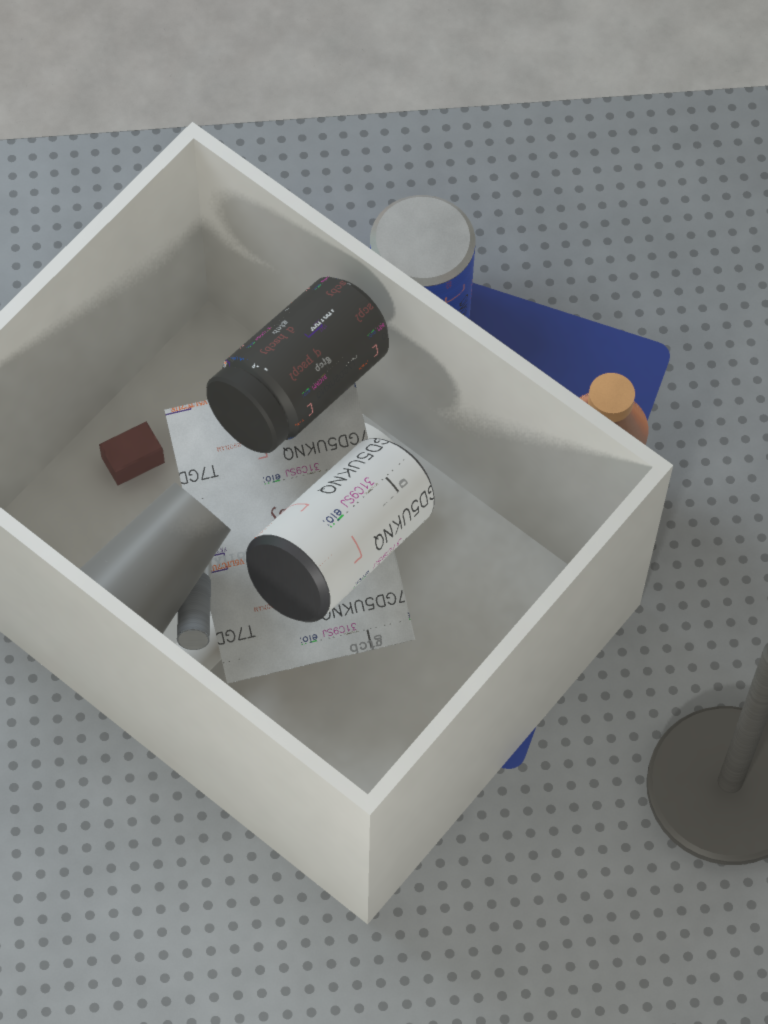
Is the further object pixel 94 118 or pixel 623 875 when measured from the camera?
pixel 94 118

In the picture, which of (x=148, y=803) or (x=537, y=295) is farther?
(x=537, y=295)

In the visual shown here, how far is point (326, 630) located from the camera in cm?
182.8

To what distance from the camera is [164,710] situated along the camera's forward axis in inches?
70.32

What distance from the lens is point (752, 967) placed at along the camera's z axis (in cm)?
183.3

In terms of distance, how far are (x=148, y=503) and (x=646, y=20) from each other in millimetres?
1448

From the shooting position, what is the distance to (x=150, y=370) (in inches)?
79.35

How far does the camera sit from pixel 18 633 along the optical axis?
1.898m

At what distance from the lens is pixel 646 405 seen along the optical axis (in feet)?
6.598

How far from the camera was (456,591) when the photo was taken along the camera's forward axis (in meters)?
1.943

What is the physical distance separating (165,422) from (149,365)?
48mm

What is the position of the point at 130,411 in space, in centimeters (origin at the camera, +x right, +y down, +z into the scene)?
(-18.3, -7.2, 200.1)

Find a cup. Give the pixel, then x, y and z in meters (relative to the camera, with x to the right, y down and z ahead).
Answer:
[159,556], at (-0.142, 0.028, 1.751)

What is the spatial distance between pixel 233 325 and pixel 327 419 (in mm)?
220

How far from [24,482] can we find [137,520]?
8.74 inches

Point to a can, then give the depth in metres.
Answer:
[340, 530], 1.733 metres

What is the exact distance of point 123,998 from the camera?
1.819 meters

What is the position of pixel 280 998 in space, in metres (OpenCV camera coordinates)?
(-0.068, 0.319, 1.820)

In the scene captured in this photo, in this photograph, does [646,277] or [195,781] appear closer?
[195,781]
